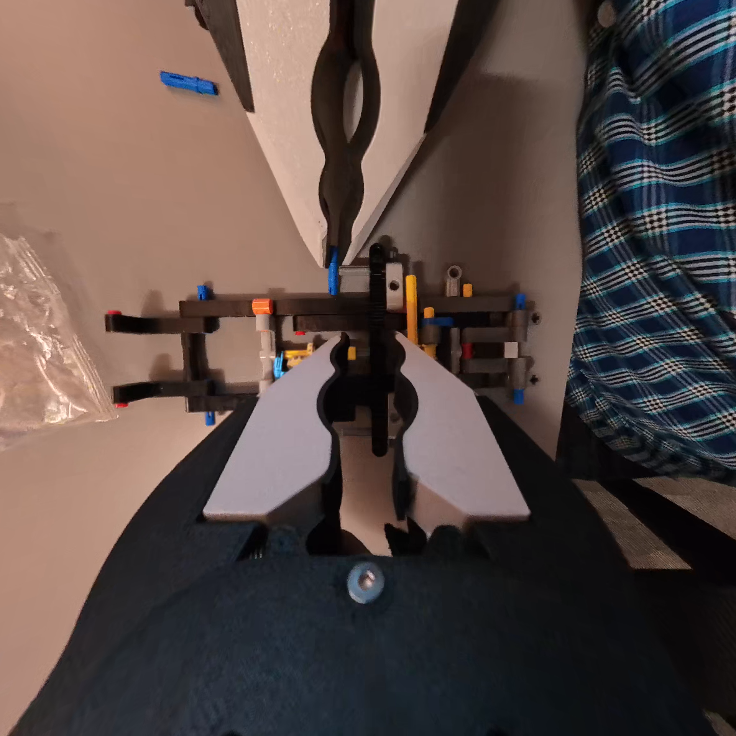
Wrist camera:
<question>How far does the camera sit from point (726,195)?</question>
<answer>The camera is 111 mm from point (726,195).</answer>
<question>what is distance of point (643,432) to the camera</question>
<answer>The depth is 242 mm.</answer>
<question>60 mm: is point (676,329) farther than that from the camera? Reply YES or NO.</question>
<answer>YES</answer>
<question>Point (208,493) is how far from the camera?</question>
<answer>I'd estimate 67 mm.</answer>
